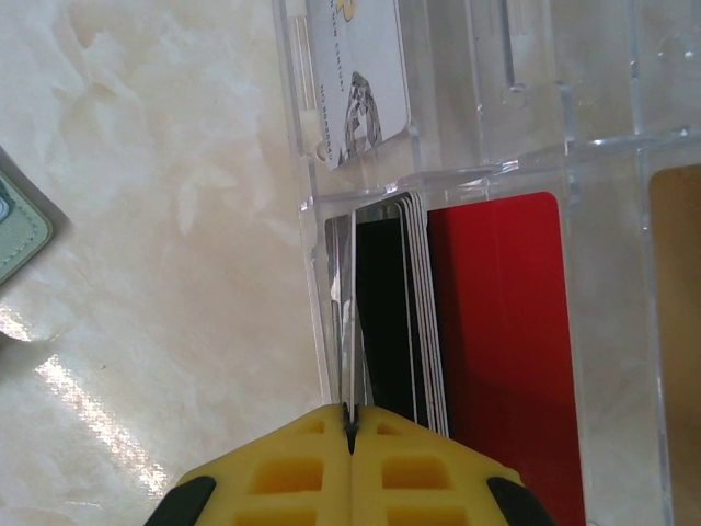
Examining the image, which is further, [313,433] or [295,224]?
[295,224]

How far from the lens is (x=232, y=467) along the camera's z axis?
0.217ft

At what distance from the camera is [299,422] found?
83mm

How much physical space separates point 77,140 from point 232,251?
0.209ft

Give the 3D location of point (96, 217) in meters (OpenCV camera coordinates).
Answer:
(-0.087, -0.017, 0.146)

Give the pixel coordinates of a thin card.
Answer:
(352, 329)

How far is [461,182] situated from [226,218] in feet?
0.277

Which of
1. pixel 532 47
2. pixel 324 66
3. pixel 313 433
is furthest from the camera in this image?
pixel 532 47

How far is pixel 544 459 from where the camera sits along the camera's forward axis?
0.287 feet

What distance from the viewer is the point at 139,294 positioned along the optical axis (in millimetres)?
149

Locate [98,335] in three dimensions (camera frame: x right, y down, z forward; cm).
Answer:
(-8.8, 2.4, 14.8)

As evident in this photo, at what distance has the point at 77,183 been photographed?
14.5 cm

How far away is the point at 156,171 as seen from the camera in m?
0.147

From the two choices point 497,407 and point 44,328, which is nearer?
point 497,407

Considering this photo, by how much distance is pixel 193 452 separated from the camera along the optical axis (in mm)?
153

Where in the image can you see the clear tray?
(482, 170)

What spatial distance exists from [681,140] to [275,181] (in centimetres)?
15.2

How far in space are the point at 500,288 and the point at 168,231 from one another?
11.2 cm

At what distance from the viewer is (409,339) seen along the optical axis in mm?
102
